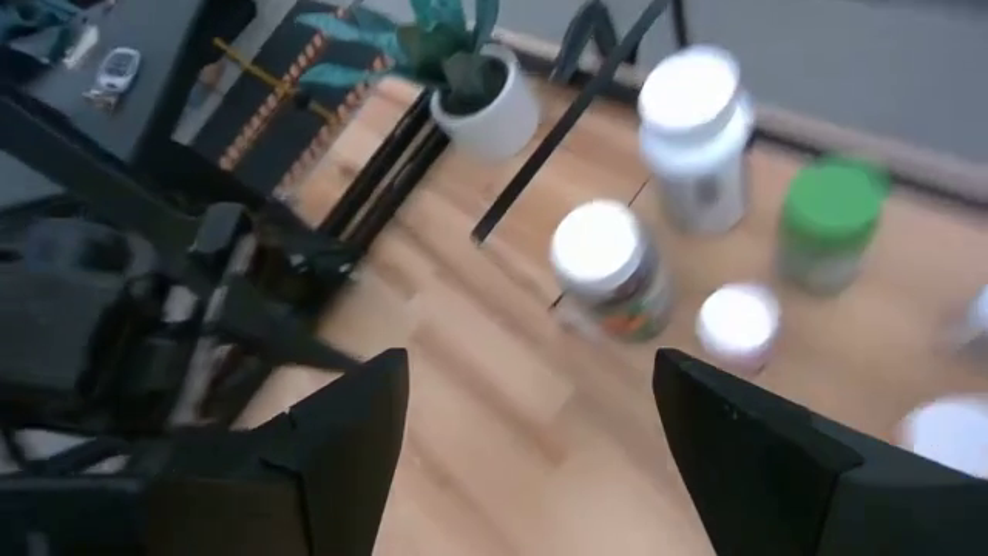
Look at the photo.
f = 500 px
Query: Along the approach axis only, how far from the fingertips to the white-capped bottle at (695, 102)?
Result: Roughly 20.1 cm ahead of the tips.
Query: What's the range from the camera to the white cap at (738, 309)?
Result: It's 27.7 cm away.
Query: On which side, left or right, of the fingers is the white-capped bottle at (695, 102)?
Result: My answer: right.
Query: Estimate the left/right move needed to align the gripper with the white cap at (738, 309).
Result: From here, 12.7 cm right.
